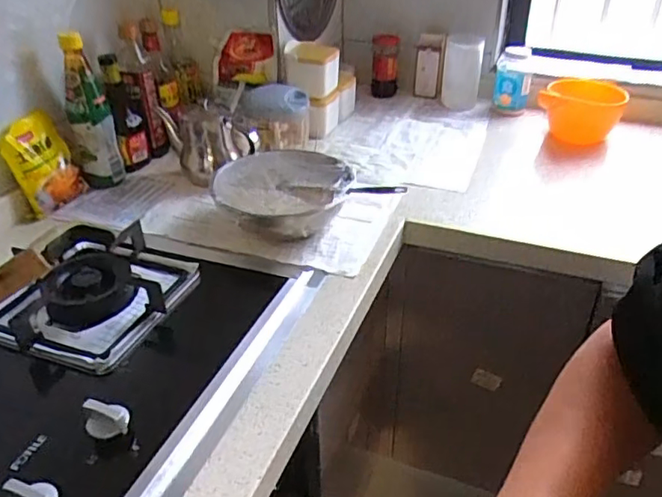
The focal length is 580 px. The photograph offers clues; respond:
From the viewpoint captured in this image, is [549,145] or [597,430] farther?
[549,145]

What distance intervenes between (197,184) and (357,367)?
0.505m

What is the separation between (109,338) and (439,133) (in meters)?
0.785

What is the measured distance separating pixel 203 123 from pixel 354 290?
0.404 m

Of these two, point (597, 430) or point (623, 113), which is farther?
point (623, 113)

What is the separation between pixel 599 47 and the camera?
171.2 cm

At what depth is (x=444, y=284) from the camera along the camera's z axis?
3.476 feet

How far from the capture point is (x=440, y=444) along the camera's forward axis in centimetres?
134.7

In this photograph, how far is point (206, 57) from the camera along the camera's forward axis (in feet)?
3.851

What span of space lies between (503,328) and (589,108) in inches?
18.28

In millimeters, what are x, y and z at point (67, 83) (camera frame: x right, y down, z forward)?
(-418, -262, 934)

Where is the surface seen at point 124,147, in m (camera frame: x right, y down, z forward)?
(-0.366, -0.180, 1.040)

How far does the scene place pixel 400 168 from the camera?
1087mm

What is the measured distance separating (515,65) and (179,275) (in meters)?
0.903

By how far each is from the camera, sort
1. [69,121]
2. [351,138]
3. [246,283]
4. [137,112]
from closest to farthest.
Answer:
[246,283]
[69,121]
[137,112]
[351,138]

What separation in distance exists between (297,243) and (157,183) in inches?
12.66

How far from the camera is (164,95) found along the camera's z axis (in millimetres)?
1074

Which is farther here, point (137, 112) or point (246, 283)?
point (137, 112)

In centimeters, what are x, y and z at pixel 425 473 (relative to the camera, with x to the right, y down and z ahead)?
(22.4, 53.1, 136.2)

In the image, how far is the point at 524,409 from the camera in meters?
1.304

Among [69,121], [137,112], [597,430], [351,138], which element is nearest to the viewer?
[597,430]

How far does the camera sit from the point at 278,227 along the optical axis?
0.830 m

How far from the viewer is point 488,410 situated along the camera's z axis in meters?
1.312
